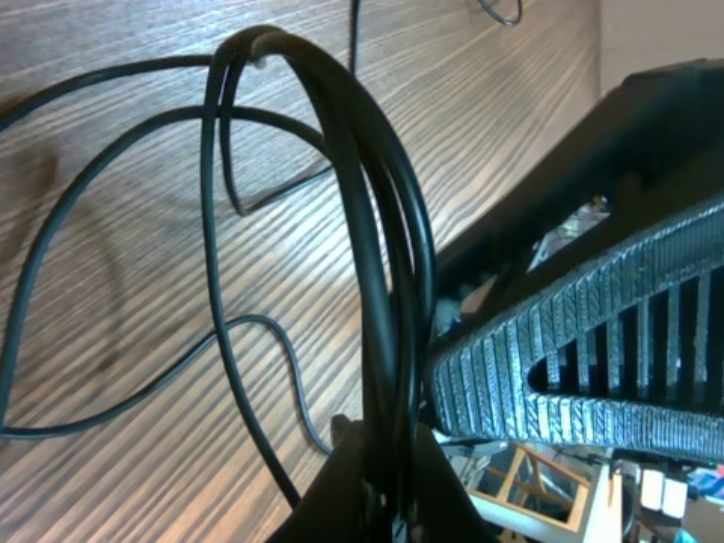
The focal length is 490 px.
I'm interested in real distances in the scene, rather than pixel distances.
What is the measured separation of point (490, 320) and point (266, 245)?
18.2cm

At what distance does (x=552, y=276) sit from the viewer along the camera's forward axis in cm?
6.9

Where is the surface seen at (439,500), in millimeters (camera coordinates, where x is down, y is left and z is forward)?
(30, -10, 63)

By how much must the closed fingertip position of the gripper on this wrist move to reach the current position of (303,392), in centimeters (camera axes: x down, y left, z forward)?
(3.3, 3.7, 17.9)

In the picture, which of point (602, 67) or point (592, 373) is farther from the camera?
point (602, 67)

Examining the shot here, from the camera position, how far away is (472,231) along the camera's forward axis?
0.095 m

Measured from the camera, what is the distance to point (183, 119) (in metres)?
0.195

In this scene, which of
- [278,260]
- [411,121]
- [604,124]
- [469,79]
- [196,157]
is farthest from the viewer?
[469,79]

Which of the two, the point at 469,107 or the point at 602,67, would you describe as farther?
the point at 602,67

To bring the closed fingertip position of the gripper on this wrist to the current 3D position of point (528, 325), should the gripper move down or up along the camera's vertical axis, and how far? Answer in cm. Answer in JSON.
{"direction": "up", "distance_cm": 2.6}

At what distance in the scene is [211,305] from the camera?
0.215m

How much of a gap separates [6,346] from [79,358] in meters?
0.024

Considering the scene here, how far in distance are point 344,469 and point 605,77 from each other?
0.869m

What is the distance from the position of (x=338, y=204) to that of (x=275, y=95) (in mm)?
70

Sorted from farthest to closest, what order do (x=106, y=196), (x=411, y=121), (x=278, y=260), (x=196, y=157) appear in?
(x=411, y=121)
(x=278, y=260)
(x=196, y=157)
(x=106, y=196)

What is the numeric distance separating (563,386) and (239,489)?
0.212m

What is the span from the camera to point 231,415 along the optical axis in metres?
0.234

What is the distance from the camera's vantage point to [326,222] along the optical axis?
272 mm

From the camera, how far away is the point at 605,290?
0.067 meters

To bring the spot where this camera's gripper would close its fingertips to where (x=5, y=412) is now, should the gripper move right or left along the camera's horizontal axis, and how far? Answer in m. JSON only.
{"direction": "left", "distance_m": 0.117}

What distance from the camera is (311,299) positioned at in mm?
271

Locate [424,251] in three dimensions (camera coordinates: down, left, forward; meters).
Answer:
(-0.003, -0.011, 0.082)

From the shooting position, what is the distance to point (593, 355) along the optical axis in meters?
0.075

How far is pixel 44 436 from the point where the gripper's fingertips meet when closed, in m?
0.135

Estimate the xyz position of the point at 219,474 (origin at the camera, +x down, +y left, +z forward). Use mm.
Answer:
(95, 66, 233)

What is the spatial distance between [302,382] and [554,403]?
0.695 ft

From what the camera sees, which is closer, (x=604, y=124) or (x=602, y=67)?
(x=604, y=124)
